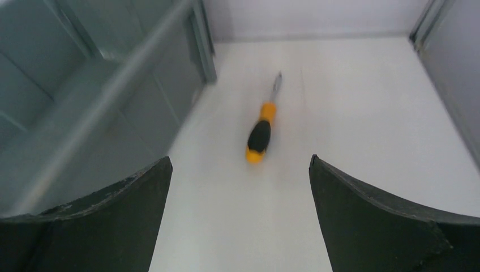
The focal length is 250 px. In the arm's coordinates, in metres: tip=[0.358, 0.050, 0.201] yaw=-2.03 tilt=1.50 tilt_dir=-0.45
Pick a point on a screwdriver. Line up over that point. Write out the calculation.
Screwdriver: pixel (258, 139)
Going straight down, the gripper lands at: (255, 236)
Error right in the picture ≈ 0.010 m
Error up in the picture ≈ 0.124 m
Picture right, in the arm's axes = (cos(yaw), sin(yaw)) = (cos(-2.03), sin(-2.03)) = (-0.443, -0.896)
Picture up, in the arm's axes = (-sin(yaw), cos(yaw)) = (0.896, -0.443)
Move = error right · picture right + error up · picture up = 0.010 · (-0.443, -0.896) + 0.124 · (0.896, -0.443) = (0.107, -0.064) m
New position = tip + move = (0.358, 0.050) + (0.107, -0.064) = (0.465, -0.014) m
Distance to move = √(0.107² + (-0.064)²) = 0.125 m
Lined up before moving (within 0.02 m)? 0.125 ≥ 0.02, so no
